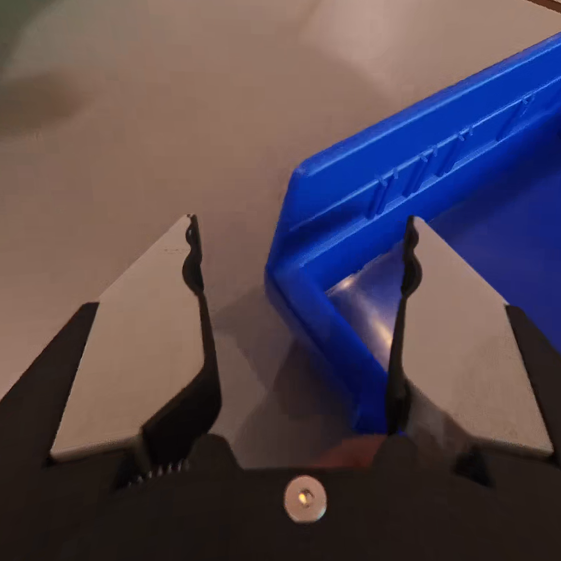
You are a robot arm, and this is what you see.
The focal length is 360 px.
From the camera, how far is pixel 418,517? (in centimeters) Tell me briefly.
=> Pixel 418,517 is at a depth of 5.0 cm.
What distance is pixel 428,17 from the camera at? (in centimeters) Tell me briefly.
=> From the viewpoint of this photo, pixel 428,17 is 30.8 cm away.
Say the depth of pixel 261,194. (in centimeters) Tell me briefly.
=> In this image, the depth of pixel 261,194 is roughly 22.5 cm.
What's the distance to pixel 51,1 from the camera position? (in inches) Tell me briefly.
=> Looking through the camera, pixel 51,1 is about 11.4 in away.
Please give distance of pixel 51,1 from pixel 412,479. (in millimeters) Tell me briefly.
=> The segment joining pixel 51,1 and pixel 412,479 has a length of 404 mm.
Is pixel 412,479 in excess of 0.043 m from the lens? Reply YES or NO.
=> YES.
